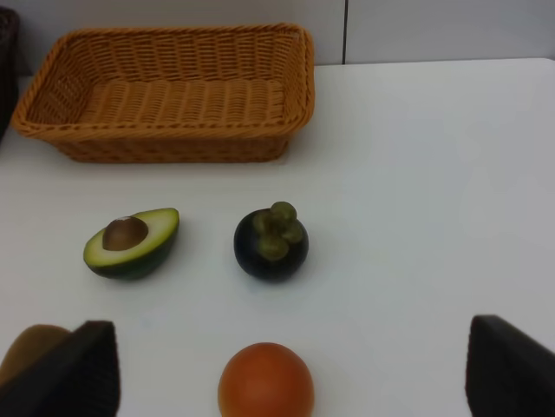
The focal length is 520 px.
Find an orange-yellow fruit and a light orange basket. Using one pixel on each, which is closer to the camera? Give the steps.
Orange-yellow fruit: at (264, 380), depth: about 33.3 cm
Light orange basket: at (164, 143), depth: about 52.9 cm
Depths: 33.3 < 52.9
Answer: orange-yellow fruit
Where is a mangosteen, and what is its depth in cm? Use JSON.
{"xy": [270, 241], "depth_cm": 41.3}
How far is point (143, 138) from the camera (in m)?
0.499
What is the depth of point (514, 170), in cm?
53.1
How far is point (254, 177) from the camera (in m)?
0.547
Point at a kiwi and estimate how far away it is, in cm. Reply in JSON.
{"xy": [30, 348], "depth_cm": 36.4}
